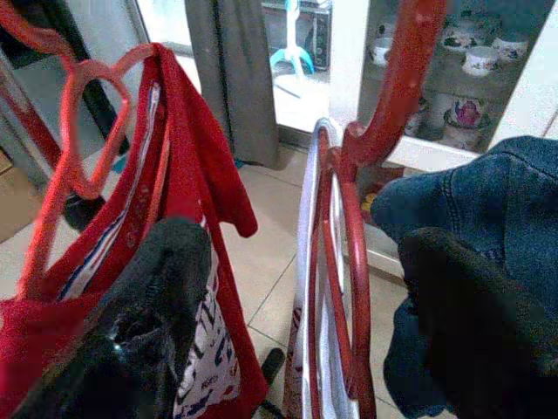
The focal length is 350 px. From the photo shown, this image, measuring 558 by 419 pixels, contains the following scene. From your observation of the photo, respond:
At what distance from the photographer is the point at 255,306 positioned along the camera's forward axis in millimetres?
985

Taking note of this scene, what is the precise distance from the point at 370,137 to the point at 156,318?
6.9 cm

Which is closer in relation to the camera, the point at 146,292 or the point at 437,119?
the point at 146,292

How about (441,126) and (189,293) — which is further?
(441,126)

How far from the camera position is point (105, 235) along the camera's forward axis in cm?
20.1

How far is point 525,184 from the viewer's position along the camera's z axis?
141mm

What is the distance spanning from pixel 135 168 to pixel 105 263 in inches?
3.10

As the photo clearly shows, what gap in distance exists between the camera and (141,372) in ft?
0.20

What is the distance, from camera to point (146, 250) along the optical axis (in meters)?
0.08

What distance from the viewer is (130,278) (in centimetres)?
7.1

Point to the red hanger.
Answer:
[348, 261]

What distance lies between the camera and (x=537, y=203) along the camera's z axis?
0.14m

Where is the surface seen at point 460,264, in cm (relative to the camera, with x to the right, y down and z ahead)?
(4.0, 1.3, 7.8)

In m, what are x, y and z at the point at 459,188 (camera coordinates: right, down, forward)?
(0.081, -0.007, 0.158)

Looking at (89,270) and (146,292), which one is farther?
(89,270)

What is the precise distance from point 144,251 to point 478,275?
73 mm

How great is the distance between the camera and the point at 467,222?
157 mm

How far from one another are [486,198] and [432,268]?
8.3 centimetres
